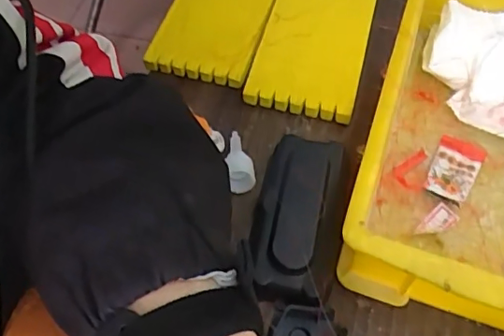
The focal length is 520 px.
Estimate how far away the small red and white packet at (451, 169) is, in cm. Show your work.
Edge pixels: (466, 141), (443, 198)
Actual span ≈ 4.0 cm
Apparent span = sqrt((466 - 443)^2 + (198 - 141)^2) = 61 px
Distance = focal length * actual span / apparent span = 520 * 4.0 / 61 = 34.1 cm
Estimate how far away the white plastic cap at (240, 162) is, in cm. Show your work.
Edge pixels: (233, 131), (245, 192)
Actual span ≈ 4.2 cm
Apparent span = sqrt((245 - 233)^2 + (192 - 131)^2) = 62 px
Distance = focal length * actual span / apparent span = 520 * 4.2 / 62 = 35.2 cm
